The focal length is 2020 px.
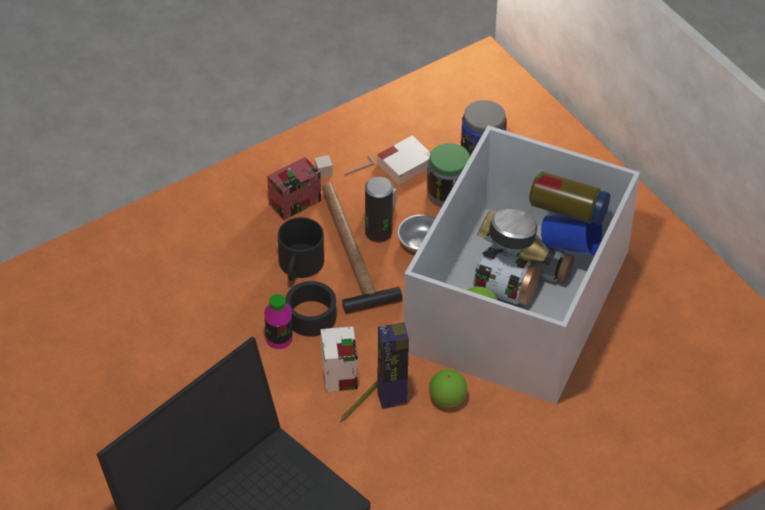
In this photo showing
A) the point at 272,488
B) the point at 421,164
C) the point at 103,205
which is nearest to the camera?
the point at 272,488

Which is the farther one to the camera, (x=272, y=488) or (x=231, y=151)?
(x=231, y=151)

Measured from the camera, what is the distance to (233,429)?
3498 mm

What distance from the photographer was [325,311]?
12.177 ft

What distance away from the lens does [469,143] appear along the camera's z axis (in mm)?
3954

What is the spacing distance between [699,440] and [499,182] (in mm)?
646

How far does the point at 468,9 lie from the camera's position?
5.562 meters

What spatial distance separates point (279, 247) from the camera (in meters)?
3.803

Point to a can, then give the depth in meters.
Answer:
[513, 229], 3.654 meters

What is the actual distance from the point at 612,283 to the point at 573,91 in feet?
1.629

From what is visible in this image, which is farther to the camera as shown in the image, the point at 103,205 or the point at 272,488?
the point at 103,205

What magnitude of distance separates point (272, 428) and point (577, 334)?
568 mm

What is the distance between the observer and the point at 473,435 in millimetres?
3589

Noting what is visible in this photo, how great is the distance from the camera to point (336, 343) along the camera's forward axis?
11.813 ft

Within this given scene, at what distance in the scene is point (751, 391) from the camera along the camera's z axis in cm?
365.8

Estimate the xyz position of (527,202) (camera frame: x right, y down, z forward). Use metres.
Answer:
(0.278, -0.100, 3.885)

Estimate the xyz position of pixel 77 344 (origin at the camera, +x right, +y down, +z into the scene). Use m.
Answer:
(-0.560, 0.165, 3.718)

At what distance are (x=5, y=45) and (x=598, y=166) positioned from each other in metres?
2.262
